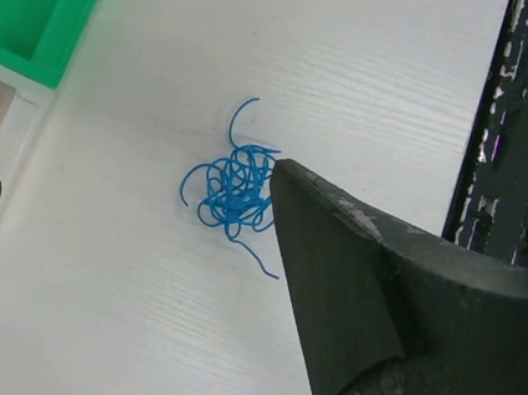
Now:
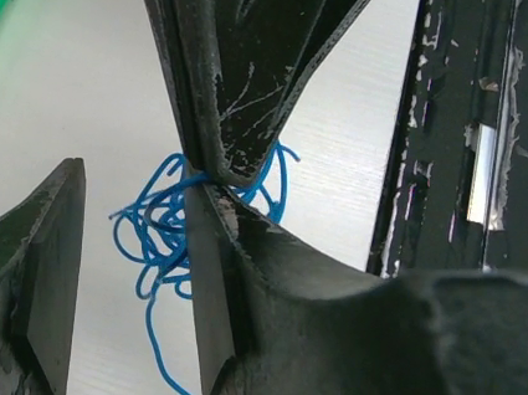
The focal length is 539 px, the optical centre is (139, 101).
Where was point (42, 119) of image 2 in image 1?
[119, 144]
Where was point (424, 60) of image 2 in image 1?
[500, 92]
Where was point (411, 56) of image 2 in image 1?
[487, 86]
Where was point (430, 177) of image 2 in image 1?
[495, 213]
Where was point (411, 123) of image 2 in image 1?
[481, 158]
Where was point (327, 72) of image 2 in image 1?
[397, 103]
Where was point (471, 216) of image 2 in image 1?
out of view
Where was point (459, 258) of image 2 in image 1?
hidden
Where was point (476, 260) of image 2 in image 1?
out of view
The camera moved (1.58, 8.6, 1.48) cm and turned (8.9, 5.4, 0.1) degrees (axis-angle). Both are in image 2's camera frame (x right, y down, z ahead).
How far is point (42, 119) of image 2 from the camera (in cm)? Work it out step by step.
Match in image 1: (119, 144)
Lens distortion: small
With the camera's turn undone = (119, 144) rotated by (-8.9, -5.4, -0.1) degrees = (67, 231)
Parallax in y = 231 − 119 = 112 px
Pixels from centre = 231 − 101 = 130 px
Depth = (focal length × move down − pixels from centre × move ahead) ÷ parallax = (539 × 8.6 − 130 × 1.48) ÷ 112 = (4635.4 − 192.4) ÷ 112 = 4443 ÷ 112 = 39.7 cm
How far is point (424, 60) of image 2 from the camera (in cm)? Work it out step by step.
Match in image 1: (500, 92)
Lens distortion: small
With the camera's turn undone = (500, 92) rotated by (-8.9, -5.4, -0.1) degrees = (433, 174)
Parallax in y = 174 − 60 = 114 px
Pixels from centre = 174 − 101 = 73 px
Depth = (focal length × move down − pixels from centre × move ahead) ÷ parallax = (539 × 8.6 − 73 × 1.48) ÷ 114 = (4635.4 − 108.04) ÷ 114 = 4527.36 ÷ 114 = 39.7 cm
